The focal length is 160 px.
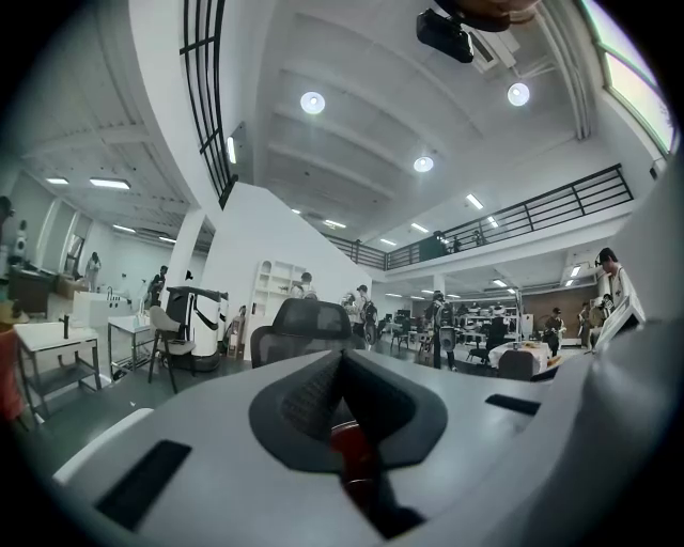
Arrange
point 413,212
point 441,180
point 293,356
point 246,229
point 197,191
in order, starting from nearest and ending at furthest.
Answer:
1. point 293,356
2. point 197,191
3. point 246,229
4. point 441,180
5. point 413,212

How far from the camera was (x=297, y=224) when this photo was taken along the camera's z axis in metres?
3.775

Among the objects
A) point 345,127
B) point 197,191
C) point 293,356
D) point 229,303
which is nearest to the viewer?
point 293,356

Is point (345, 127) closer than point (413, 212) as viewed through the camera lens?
Yes

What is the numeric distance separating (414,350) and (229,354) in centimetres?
493.5

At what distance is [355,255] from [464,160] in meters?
5.147

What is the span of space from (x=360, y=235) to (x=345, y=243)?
280.6 cm

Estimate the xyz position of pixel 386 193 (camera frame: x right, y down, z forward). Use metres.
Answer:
(1.929, -3.082, 6.163)

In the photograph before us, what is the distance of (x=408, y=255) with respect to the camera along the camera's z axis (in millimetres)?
5735

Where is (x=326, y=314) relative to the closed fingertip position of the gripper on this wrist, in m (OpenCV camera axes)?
(-0.068, 0.161, 0.628)

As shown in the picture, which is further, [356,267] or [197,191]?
[356,267]

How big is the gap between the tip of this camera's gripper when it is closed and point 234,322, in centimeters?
311.7

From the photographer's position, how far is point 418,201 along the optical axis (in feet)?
19.829

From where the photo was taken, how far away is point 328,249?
4004 mm

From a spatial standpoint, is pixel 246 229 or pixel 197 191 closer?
pixel 197 191

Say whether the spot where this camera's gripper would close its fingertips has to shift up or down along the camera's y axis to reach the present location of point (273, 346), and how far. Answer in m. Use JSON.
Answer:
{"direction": "down", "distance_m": 0.282}

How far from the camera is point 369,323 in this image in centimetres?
311.2

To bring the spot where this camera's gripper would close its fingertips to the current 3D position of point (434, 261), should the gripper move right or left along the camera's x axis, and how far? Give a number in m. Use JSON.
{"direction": "right", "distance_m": 2.925}

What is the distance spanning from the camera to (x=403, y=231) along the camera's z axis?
7811 millimetres

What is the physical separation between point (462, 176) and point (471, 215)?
7.004 feet

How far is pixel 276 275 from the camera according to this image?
10.570 ft

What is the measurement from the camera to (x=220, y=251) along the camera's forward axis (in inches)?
116.78

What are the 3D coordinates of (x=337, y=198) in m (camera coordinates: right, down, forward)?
(-0.091, -3.103, 6.759)

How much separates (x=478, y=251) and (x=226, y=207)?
630.4cm

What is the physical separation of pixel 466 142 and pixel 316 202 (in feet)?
20.205

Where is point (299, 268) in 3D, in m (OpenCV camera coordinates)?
(-0.874, -0.005, 3.523)

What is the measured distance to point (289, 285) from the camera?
3314 mm
